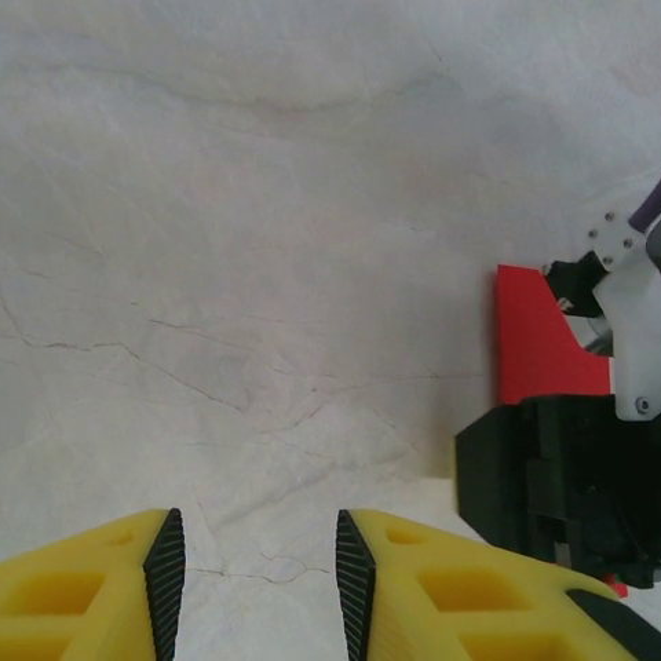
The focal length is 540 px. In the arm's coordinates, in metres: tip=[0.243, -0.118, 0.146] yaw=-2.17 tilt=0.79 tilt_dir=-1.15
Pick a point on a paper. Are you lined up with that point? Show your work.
Paper: at (532, 344)
Where the gripper would land if lowered straight down: (100, 483)
Offset right in the image: about 0.236 m
Offset up in the image: about 0.068 m
Image right, in the arm's axes = (cos(yaw), sin(yaw)) = (cos(-2.17), sin(-2.17)) = (-0.564, -0.826)
Image up, in the arm's axes = (-sin(yaw), cos(yaw)) = (0.826, -0.564)
Move = offset right * image right + offset up * image up = 0.236 * (-0.564, -0.826) + 0.068 * (0.826, -0.564) = (-0.077, -0.233) m
Goal = tip + move = (0.243, -0.118) + (-0.077, -0.233) = (0.166, -0.351) m
Length of the move = sqrt((-0.077)^2 + (-0.233)^2) = 0.245 m
Lined up (within 0.02 m)? 0.245 >= 0.02, so no
